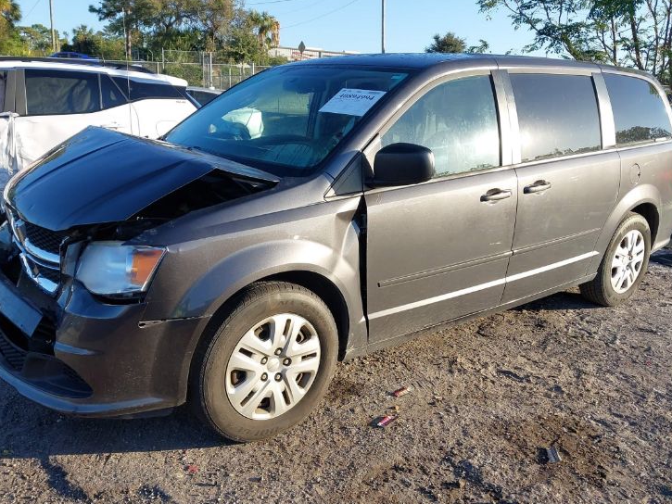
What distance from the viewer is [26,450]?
120 inches

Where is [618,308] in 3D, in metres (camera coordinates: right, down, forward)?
(2.31, 0.46, 5.33)

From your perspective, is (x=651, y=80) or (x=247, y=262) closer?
(x=247, y=262)

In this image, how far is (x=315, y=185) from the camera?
3204 mm

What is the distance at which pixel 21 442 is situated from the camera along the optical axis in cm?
312

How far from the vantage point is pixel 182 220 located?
2.86 metres

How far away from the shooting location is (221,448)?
315cm

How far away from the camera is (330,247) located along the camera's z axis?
3215 mm

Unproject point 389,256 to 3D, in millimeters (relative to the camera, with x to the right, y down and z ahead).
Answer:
(284, 22, 3444)

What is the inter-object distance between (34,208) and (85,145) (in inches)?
26.4

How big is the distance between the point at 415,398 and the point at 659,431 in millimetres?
1287

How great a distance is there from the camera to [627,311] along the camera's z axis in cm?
525

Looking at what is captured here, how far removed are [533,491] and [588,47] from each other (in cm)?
775

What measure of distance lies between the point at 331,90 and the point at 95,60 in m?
7.49

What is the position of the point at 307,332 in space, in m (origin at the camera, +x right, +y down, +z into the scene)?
(-0.14, 0.40, 3.23)

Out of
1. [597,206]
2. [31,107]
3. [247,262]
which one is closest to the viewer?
[247,262]

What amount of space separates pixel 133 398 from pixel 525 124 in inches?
113

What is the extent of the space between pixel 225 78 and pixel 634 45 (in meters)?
19.9

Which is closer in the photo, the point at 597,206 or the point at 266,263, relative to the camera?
the point at 266,263

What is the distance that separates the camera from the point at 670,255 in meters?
7.05

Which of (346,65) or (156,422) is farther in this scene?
(346,65)

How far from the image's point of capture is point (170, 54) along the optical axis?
98.0 ft

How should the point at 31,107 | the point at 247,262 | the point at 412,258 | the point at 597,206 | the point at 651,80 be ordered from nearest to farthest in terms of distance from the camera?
the point at 247,262
the point at 412,258
the point at 597,206
the point at 651,80
the point at 31,107
